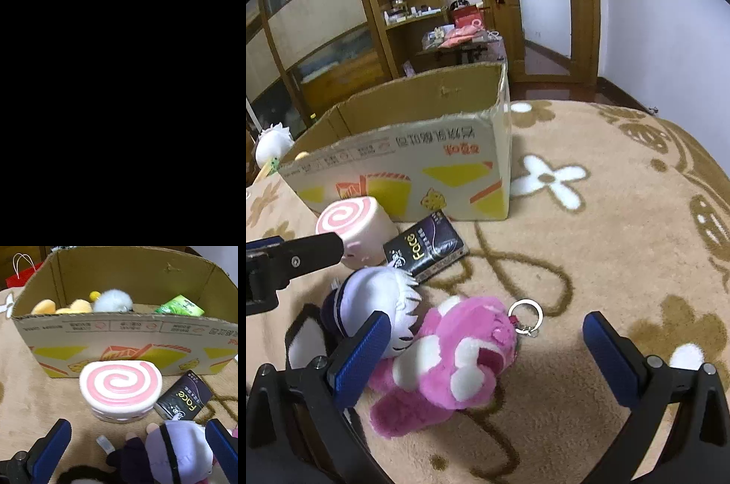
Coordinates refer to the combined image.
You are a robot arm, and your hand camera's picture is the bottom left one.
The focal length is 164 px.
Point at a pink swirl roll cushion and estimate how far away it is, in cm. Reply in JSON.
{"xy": [120, 388], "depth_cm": 14.5}
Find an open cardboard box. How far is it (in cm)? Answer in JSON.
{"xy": [135, 332], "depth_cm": 13.0}
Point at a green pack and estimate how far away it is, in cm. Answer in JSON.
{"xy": [180, 306], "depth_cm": 23.2}
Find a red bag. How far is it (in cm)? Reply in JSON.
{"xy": [21, 276], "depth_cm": 52.5}
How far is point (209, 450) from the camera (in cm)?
13.5
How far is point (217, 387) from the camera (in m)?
0.217
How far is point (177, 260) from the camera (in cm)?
19.3
